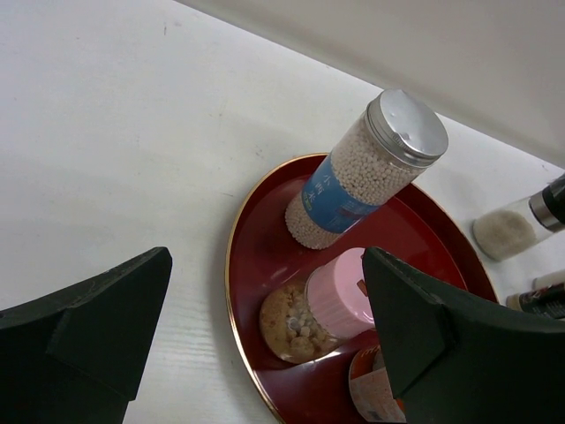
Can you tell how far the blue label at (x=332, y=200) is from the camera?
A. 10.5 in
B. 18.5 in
A
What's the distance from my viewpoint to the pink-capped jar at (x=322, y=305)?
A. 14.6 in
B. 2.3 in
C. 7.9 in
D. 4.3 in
C
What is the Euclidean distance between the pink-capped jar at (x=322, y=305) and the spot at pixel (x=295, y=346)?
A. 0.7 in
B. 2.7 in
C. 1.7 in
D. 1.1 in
B
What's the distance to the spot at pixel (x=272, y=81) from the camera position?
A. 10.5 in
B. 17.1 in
B
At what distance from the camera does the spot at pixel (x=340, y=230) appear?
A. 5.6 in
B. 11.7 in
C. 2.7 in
B
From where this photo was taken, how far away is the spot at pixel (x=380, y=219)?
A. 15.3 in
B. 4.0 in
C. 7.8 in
A
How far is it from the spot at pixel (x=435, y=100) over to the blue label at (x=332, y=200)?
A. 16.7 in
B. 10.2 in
A
